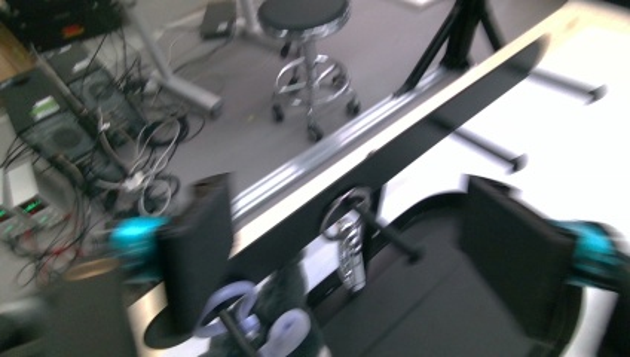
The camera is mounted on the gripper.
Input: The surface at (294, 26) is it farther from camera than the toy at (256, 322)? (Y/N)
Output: Y
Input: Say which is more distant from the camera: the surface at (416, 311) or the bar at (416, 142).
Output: The farther one is the surface at (416, 311).
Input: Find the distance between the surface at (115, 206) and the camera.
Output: 120.6 cm, roughly.
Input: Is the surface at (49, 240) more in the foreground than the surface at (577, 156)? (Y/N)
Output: N
